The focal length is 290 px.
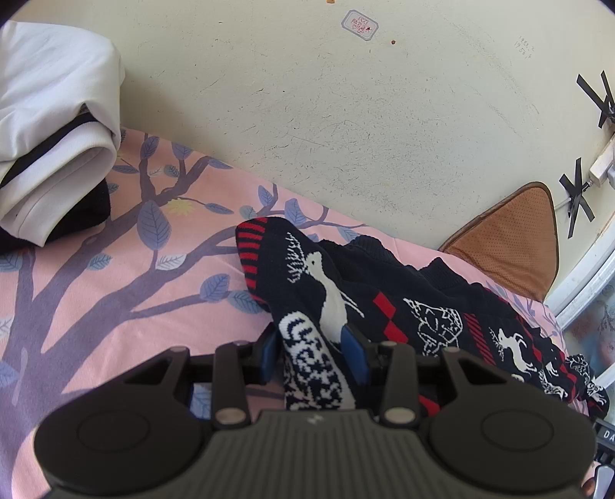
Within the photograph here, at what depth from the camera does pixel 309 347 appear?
0.414ft

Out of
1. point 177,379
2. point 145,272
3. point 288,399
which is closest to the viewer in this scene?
point 177,379

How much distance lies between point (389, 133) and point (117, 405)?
32.4 cm

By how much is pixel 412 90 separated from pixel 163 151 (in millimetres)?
270

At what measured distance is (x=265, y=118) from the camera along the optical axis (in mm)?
264

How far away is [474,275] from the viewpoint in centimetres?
39.3

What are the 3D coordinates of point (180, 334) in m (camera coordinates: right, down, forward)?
(-0.070, 0.036, 0.134)

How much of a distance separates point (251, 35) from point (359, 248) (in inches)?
9.34

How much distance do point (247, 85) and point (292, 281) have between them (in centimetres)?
21.0

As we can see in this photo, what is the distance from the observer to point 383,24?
0.671 ft

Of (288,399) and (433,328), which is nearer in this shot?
(288,399)

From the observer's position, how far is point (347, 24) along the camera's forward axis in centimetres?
20.4

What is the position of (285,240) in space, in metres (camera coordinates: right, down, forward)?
(-0.019, -0.015, 0.178)

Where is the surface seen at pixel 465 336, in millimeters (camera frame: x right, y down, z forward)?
(143, 69, 242)

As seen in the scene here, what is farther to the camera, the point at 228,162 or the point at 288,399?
the point at 228,162

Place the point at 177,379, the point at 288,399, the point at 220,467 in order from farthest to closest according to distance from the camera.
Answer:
1. the point at 288,399
2. the point at 177,379
3. the point at 220,467

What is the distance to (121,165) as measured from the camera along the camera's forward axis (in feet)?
0.702

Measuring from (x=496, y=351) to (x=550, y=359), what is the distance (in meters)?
0.145

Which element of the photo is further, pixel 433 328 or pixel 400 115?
pixel 400 115

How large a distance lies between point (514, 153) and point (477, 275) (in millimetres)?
195

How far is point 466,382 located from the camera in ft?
0.226

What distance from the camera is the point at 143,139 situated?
241mm

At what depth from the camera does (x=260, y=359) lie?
0.324 ft
